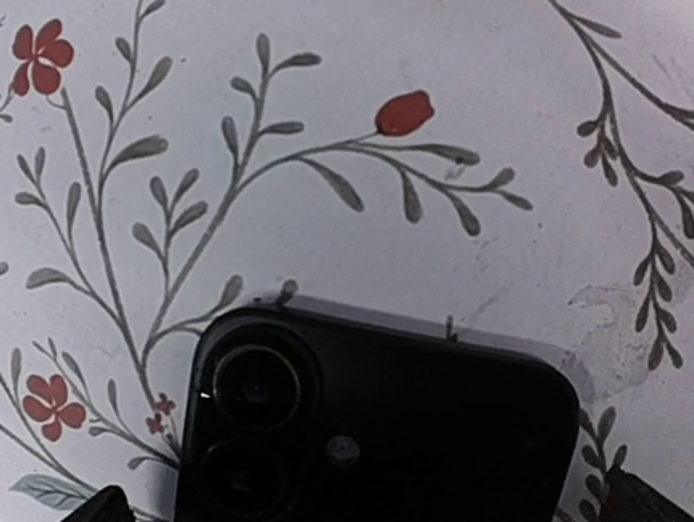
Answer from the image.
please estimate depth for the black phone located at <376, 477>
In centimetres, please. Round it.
9
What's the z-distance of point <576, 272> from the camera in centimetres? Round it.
10
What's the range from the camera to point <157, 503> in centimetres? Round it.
11
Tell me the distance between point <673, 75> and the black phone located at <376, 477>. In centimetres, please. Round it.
10
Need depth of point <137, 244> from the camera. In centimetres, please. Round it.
10
